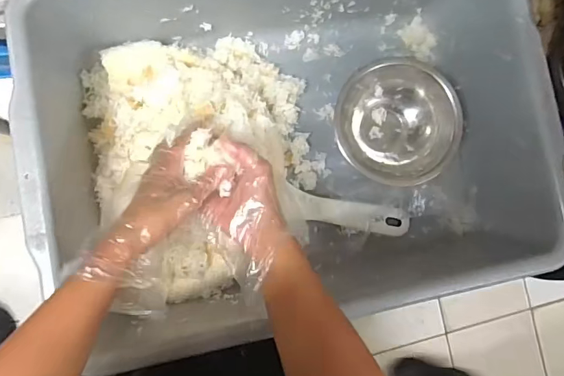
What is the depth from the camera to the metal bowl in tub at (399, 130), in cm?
62.3
